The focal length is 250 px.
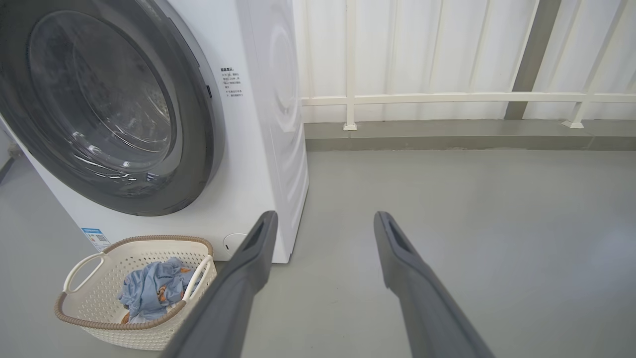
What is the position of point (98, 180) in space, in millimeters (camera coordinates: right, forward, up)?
(-459, 512, -7)

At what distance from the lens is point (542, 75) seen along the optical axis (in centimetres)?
112.5

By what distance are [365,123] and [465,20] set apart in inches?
24.86

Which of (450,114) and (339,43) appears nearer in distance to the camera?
(339,43)

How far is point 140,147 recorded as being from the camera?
53.6 cm

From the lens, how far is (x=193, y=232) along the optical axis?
600 millimetres

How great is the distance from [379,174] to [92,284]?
3.091 feet

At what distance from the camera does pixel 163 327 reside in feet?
1.361

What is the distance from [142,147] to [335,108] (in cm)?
98.1

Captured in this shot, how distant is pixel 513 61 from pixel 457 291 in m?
1.127

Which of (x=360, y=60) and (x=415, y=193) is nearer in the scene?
(x=415, y=193)

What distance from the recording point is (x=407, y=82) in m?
1.200

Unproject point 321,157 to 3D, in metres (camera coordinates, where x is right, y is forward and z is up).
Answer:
(0.032, 1.205, 0.096)

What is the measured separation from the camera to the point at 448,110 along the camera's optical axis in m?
1.323

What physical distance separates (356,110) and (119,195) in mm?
1142

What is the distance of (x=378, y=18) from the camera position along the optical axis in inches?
42.37

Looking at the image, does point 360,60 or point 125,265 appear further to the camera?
point 360,60

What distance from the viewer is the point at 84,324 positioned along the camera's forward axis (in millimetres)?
403

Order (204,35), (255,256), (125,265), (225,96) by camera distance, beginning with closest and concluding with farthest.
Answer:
(255,256)
(204,35)
(225,96)
(125,265)

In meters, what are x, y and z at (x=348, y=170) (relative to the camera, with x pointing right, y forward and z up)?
(0.146, 1.076, 0.030)

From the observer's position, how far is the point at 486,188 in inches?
34.76

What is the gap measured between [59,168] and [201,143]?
365 mm

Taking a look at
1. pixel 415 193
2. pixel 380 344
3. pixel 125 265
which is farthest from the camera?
pixel 415 193
